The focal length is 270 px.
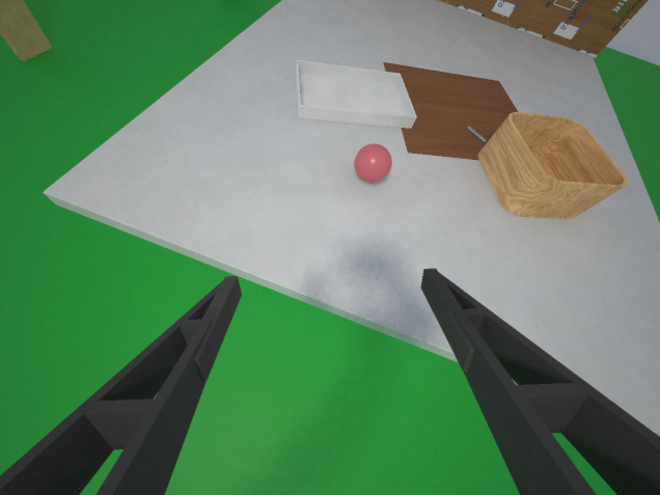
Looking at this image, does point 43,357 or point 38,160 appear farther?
point 38,160

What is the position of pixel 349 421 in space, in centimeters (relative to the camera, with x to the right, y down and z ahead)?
(6.9, 64.0, 100.1)

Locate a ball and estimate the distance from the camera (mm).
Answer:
(373, 163), 386 mm

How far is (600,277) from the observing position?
418 mm

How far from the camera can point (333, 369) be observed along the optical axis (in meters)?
1.078

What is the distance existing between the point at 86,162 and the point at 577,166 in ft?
2.519

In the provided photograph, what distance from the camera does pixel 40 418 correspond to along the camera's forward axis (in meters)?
0.858

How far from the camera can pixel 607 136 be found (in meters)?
0.639

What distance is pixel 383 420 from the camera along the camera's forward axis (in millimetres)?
1021

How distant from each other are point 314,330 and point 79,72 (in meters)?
2.099

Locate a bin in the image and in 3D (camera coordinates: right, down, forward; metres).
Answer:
(557, 158), at (0.428, -0.168, 0.517)

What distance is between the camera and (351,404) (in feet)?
3.379

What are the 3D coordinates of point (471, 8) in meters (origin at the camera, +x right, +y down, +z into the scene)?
(0.455, -0.768, 0.882)

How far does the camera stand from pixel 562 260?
421 mm

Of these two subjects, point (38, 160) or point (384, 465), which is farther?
point (38, 160)

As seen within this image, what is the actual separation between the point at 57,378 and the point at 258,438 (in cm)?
70.8

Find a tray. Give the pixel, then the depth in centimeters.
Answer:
[353,95], 53.3 centimeters

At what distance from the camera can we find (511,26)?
88.6cm

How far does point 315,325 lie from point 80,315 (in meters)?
0.889

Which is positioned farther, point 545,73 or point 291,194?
point 545,73
